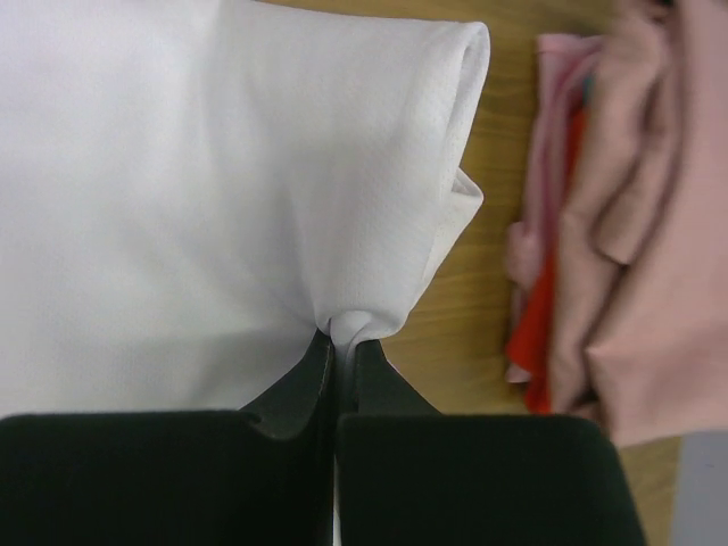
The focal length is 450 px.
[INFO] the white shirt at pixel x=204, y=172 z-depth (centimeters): 16
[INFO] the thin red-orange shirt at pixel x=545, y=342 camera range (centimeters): 25
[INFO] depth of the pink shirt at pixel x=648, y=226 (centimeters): 19
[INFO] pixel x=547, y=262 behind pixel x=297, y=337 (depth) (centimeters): 6
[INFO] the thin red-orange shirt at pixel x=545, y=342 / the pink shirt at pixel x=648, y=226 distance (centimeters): 8
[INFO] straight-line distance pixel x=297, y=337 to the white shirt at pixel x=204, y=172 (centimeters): 7
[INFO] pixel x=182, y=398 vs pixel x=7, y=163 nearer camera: pixel x=7, y=163
